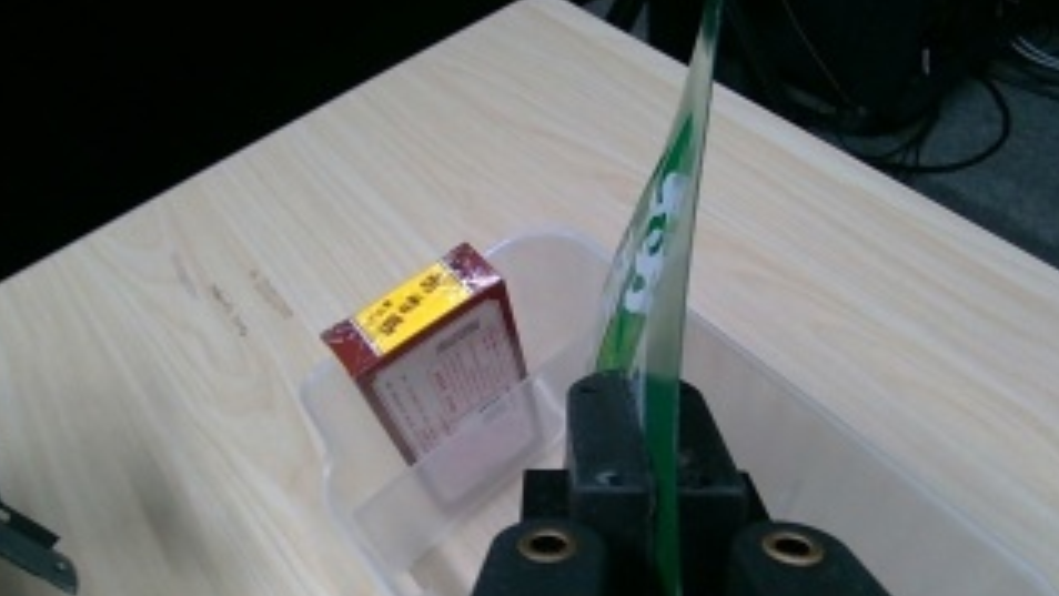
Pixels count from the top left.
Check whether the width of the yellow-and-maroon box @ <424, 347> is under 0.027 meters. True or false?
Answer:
False
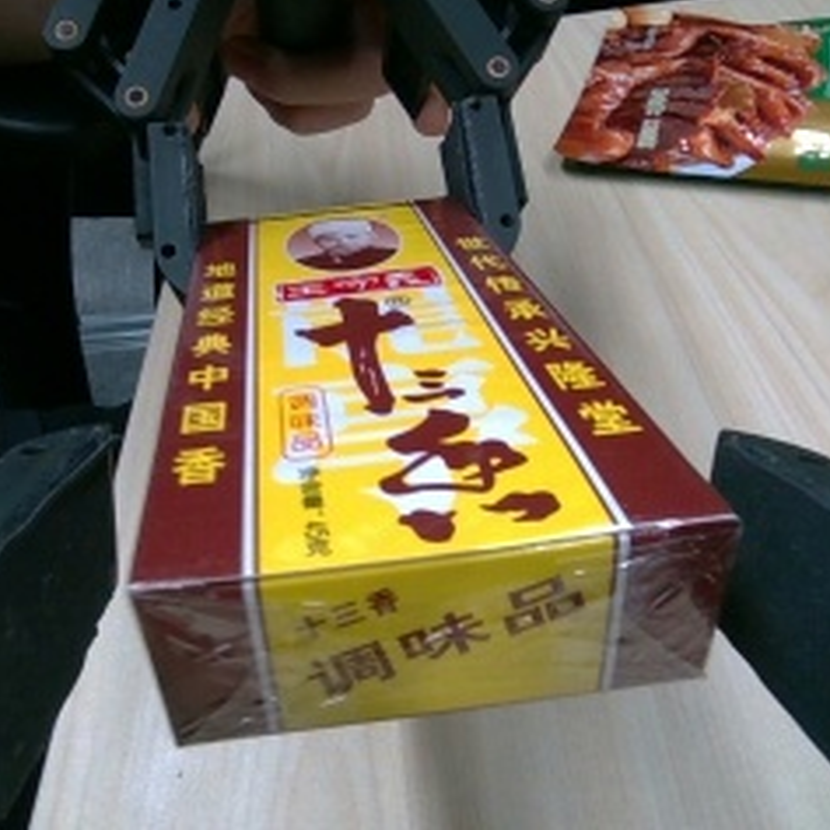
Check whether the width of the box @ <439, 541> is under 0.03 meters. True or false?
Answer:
False
